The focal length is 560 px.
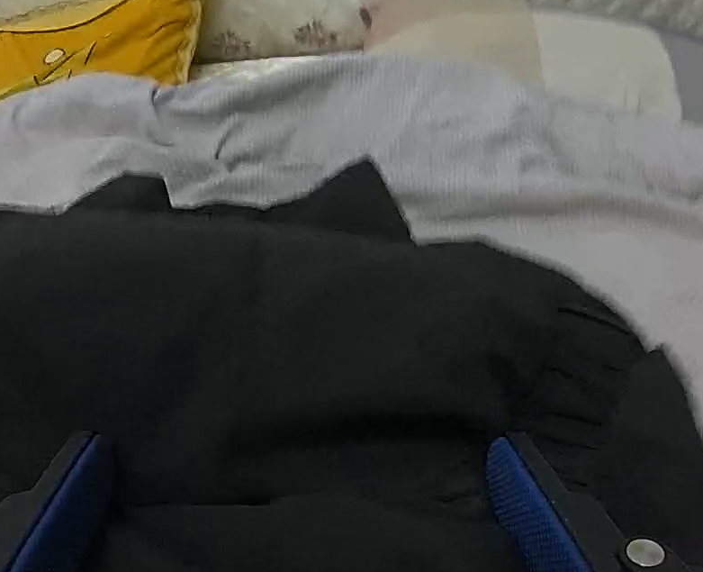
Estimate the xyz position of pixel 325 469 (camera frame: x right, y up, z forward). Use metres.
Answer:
(-0.006, -0.043, 0.126)

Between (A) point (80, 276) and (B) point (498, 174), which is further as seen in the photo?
(B) point (498, 174)

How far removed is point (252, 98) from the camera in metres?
0.503

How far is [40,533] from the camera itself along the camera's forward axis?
7.0 centimetres

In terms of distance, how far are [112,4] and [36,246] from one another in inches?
37.49

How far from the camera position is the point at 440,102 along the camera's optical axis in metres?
0.480

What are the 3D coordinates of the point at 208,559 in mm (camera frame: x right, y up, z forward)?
(-27, -55, 98)

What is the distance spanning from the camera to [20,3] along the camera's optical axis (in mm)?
961

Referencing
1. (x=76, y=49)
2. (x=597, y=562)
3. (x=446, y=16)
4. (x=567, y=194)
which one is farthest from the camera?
(x=76, y=49)

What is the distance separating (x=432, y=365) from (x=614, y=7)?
3.081 ft

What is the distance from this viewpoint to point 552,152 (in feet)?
1.455

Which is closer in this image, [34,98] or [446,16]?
[34,98]

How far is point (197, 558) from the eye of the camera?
0.320 ft

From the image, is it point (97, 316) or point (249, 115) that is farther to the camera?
point (249, 115)

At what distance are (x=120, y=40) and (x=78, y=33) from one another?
5.10 inches

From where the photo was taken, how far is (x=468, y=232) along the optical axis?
404 mm

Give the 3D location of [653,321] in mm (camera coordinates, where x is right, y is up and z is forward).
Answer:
(194, -22, 316)

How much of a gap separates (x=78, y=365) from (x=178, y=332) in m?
0.028

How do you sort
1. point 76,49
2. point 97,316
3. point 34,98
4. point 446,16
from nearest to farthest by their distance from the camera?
point 97,316 → point 34,98 → point 446,16 → point 76,49

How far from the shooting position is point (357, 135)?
18.75 inches

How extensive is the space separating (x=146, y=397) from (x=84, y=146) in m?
0.462

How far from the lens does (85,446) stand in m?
0.098

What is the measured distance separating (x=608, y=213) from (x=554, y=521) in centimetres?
37.8
